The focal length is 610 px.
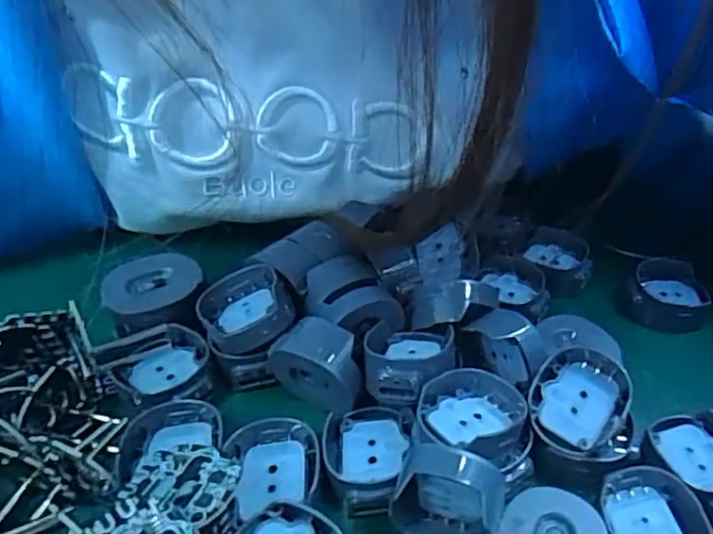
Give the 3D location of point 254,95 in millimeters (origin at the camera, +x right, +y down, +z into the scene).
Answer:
(-31, -55, 201)

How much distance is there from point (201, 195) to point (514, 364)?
0.396ft

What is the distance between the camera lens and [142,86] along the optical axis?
19.4cm

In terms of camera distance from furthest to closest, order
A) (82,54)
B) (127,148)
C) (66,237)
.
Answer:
(66,237)
(127,148)
(82,54)

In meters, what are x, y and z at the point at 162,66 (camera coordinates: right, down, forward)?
(-0.056, -0.060, 0.192)

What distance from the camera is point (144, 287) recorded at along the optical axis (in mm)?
204

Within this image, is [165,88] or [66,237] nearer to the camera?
[165,88]

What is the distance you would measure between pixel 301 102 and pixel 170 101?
0.039 m

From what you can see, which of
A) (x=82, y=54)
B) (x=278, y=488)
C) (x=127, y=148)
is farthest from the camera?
(x=127, y=148)

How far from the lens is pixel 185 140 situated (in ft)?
0.679

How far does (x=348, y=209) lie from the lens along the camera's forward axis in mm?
221

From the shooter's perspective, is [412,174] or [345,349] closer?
[345,349]

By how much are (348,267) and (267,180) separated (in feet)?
0.152

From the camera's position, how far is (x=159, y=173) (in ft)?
0.708

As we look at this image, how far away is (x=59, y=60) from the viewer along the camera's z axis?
0.189 metres

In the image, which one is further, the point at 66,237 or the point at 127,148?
the point at 66,237

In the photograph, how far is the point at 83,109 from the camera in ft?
0.659

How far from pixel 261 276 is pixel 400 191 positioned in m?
0.055

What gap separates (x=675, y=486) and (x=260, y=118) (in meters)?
0.164

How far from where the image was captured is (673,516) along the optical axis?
0.459 feet

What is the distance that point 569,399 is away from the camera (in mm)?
157

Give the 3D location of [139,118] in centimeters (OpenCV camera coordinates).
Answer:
(-6.5, -4.6, 19.9)
